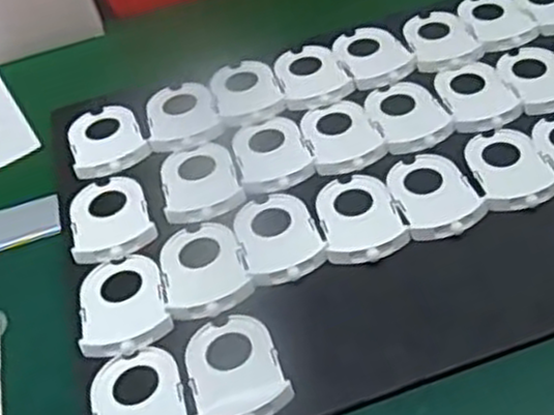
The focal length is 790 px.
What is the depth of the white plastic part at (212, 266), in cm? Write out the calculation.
Endpoints: (190, 230), (213, 318)
Physical size ≈ 6.4 cm
Size in pixels = √((213 - 190)² + (318 - 230)²) = 91 px
Distance = focal length × physical size / size in pixels = 790 × 6.4 / 91 = 55.6 cm
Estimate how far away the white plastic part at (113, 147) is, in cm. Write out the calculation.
Endpoints: (71, 167), (148, 143)
Physical size ≈ 6.7 cm
Size in pixels = √((148 - 71)² + (167 - 143)²) = 81 px
Distance = focal length × physical size / size in pixels = 790 × 6.7 / 81 = 65.3 cm
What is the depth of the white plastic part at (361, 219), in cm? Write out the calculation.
Endpoints: (351, 176), (373, 263)
Physical size ≈ 6.5 cm
Size in pixels = √((373 - 351)² + (263 - 176)²) = 90 px
Distance = focal length × physical size / size in pixels = 790 × 6.5 / 90 = 57.1 cm
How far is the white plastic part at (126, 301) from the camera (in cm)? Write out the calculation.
Endpoints: (126, 258), (126, 354)
Physical size ≈ 6.6 cm
Size in pixels = 354 - 258 = 96 px
Distance = focal length × physical size / size in pixels = 790 × 6.6 / 96 = 54.3 cm
